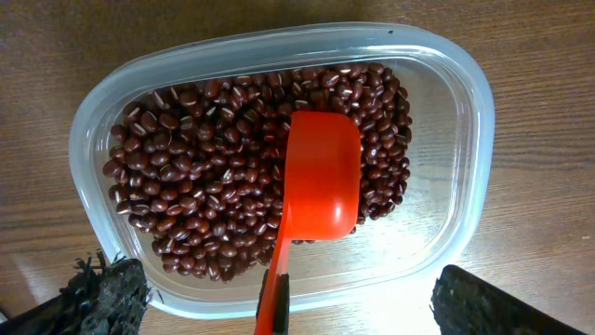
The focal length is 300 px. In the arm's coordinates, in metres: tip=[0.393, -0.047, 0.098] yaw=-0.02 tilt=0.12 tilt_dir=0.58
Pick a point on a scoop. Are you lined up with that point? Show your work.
Scoop: at (321, 198)
Spot straight below the gripper: (287, 225)
Error right in the image ≈ 0.014 m
Error up in the image ≈ 0.012 m
Image right, in the arm's axes = (cos(yaw), sin(yaw)) = (cos(-0.02), sin(-0.02)) = (1.000, -0.020)
Image up, in the arm's axes = (-sin(yaw), cos(yaw)) = (0.020, 1.000)
Move = error right * image right + error up * image up = 0.014 * (1.000, -0.020) + 0.012 * (0.020, 1.000) = (0.014, 0.012) m
Goal = tip + move = (0.393, -0.047) + (0.014, 0.012) = (0.407, -0.035) m
Length of the move = sqrt(0.014^2 + 0.012^2) = 0.018 m
Lined up (within 0.02 m)? 0.018 < 0.02, so yes
